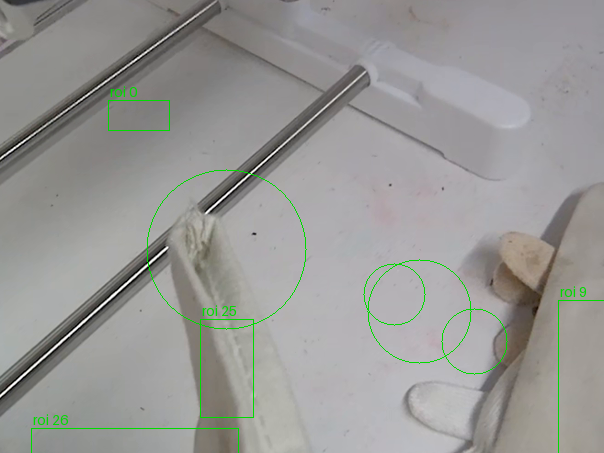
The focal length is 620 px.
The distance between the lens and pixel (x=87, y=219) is 438 millimetres.
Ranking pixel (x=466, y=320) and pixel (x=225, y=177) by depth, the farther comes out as pixel (x=225, y=177).
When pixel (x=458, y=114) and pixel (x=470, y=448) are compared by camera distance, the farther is pixel (x=458, y=114).
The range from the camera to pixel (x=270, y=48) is 512 millimetres.
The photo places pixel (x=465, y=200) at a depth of 420 millimetres.
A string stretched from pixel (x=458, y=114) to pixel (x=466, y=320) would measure 129 millimetres.
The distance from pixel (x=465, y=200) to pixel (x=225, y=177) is 169 millimetres.
